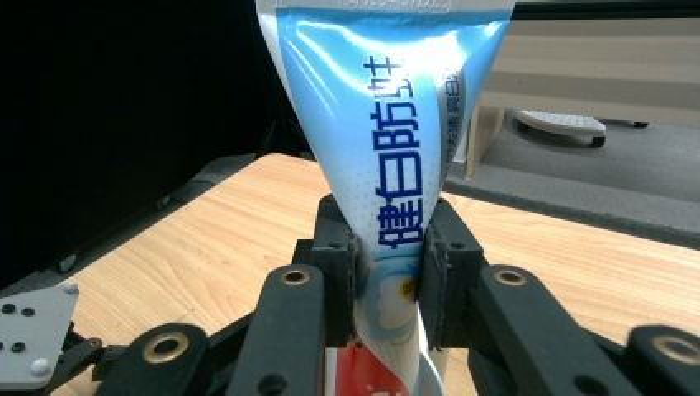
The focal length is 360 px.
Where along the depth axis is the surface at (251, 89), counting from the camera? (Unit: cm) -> Approximately 165.6 centimetres.
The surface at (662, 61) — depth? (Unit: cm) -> Approximately 104.6 centimetres.
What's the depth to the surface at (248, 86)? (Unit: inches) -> Approximately 64.3 inches.
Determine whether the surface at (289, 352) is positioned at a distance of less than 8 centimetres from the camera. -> Yes.
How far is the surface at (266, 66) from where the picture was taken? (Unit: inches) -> Approximately 55.4 inches.
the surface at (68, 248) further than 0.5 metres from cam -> Yes.
